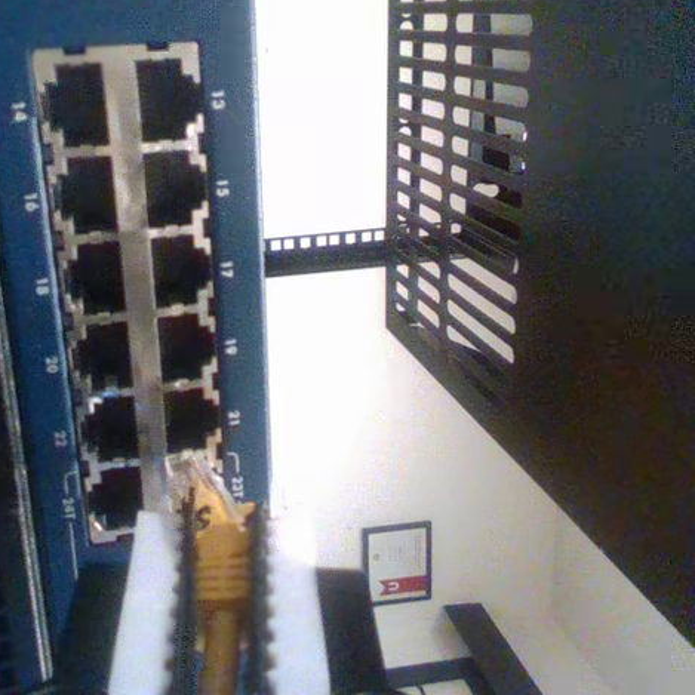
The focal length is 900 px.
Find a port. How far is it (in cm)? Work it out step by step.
Pixel: (169, 94)
Opposite edges: (167, 59), (172, 137)
Size in the image = √((172 − 167)² + (137 − 59)²) = 78 px
True size ≈ 1.2 cm
Depth = focal length × true size / size in the image = 900 × 1.2 / 78 = 13.8 cm
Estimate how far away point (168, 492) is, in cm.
17.1
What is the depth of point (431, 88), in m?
0.509
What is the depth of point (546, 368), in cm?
39.6
